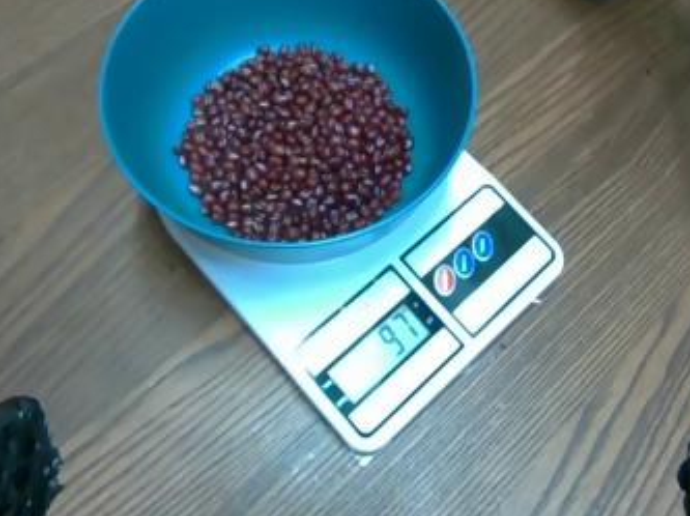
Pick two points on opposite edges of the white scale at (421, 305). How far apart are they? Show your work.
Real size ≈ 15.0 cm
Edges: (263, 343), (472, 160)
Size in pixels = √((472 − 263)² + (343 − 160)²) = 278 px
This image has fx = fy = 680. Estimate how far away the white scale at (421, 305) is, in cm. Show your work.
Depth = focal length × real size / size in pixels = 680 × 15.0 / 278 = 36.7 cm
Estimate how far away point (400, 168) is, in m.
0.348
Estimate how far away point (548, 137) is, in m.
0.415
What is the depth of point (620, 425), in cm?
34.0
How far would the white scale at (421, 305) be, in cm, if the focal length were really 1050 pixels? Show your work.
Depth = focal length × real size / size in pixels = 1050 × 15.0 / 278 = 56.7 cm
